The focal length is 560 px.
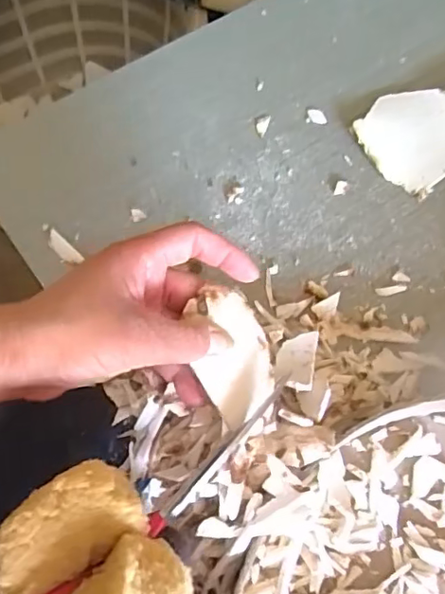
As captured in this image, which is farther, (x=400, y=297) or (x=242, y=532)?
(x=400, y=297)

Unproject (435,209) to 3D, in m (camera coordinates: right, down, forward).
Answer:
(0.167, -0.068, 0.432)

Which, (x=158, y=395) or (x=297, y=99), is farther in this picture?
(x=297, y=99)

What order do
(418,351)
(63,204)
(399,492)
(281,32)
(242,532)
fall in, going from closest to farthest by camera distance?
1. (242,532)
2. (399,492)
3. (418,351)
4. (63,204)
5. (281,32)

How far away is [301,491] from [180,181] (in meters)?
0.26

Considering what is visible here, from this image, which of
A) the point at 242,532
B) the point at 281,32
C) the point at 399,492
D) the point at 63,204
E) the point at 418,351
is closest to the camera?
the point at 242,532

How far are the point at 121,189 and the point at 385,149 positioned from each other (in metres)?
0.22

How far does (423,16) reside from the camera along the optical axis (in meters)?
0.52

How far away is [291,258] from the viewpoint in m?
0.42

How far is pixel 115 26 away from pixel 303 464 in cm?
110.6

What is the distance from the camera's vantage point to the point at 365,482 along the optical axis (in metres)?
0.34

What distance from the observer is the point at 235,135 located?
0.47 meters

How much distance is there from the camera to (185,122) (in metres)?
0.47

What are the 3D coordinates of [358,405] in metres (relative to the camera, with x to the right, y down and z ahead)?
(0.084, 0.067, 0.345)

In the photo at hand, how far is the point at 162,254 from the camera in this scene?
287mm

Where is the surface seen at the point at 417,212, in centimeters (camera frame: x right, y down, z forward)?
(15.3, -6.6, 43.2)

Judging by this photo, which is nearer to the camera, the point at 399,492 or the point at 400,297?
the point at 399,492

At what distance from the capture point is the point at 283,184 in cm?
44.5

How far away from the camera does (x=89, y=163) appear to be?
46.1 cm

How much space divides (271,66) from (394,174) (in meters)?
0.15

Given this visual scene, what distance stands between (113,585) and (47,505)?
1.54 inches

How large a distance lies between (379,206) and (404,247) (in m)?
0.04

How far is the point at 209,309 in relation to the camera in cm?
29.9
